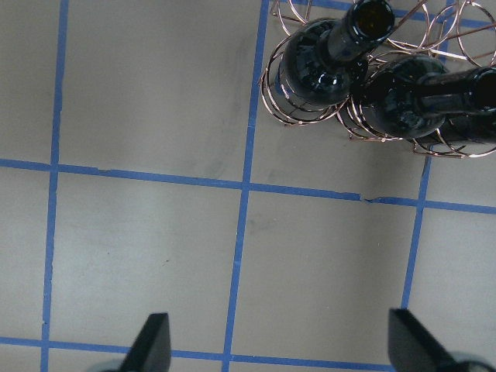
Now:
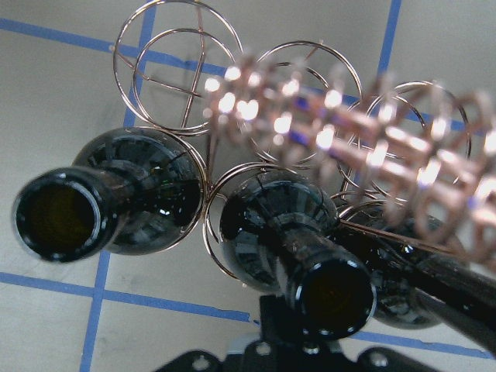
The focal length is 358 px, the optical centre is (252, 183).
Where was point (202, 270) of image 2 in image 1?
[322, 162]
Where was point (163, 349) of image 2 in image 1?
[297, 226]
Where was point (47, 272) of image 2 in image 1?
[206, 172]
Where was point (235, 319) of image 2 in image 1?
[350, 199]
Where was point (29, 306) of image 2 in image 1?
[195, 199]
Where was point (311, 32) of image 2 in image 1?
out of view
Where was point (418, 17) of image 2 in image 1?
out of view
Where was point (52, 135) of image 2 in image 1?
[204, 65]
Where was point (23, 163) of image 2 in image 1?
[184, 90]
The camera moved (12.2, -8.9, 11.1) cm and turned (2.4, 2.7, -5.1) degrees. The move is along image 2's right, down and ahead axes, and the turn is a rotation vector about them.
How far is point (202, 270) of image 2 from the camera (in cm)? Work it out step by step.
Same point in image 1: (322, 162)
Lens distortion: small
With the camera's turn undone = (322, 162) rotated by (-2.4, -2.7, 5.1) degrees = (305, 183)
Disparity in x = 305 - 202 = 103 px
Pixels from centre = 305 - 252 = 53 px
Depth = (focal length * move right - pixels from centre * move ahead) / disparity = (358 * 12.2 - 53 * 11.1) / 103 = (4367.6 - 588.3) / 103 = 3779.3 / 103 = 36.7 cm
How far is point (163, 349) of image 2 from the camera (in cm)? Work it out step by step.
Same point in image 1: (297, 226)
Lens distortion: small
With the camera's turn undone = (297, 226) rotated by (-2.4, -2.7, 5.1) degrees = (276, 244)
Disparity in x = 276 - 163 = 113 px
Pixels from centre = 276 - 252 = 24 px
Depth = (focal length * move right - pixels from centre * move ahead) / disparity = (358 * 12.2 - 24 * 11.1) / 113 = (4367.6 - 266.4) / 113 = 4101.2 / 113 = 36.3 cm
